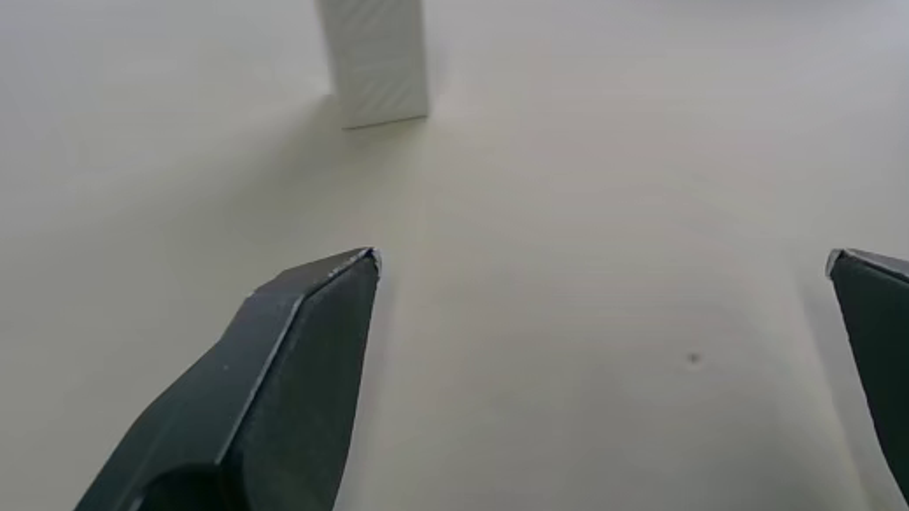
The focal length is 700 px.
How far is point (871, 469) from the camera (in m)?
0.098
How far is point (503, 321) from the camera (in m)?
0.114
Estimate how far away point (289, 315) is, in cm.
7.4
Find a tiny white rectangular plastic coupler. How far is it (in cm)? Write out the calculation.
Pixel: (370, 27)
Opposite edges: (324, 36), (423, 14)
Apparent size = √((423 − 324)² + (36 − 14)²) = 101 px
Physical size ≈ 2.0 cm
Depth = focal length × physical size ÷ apparent size = 700 × 2.0 ÷ 101 = 13.9 cm
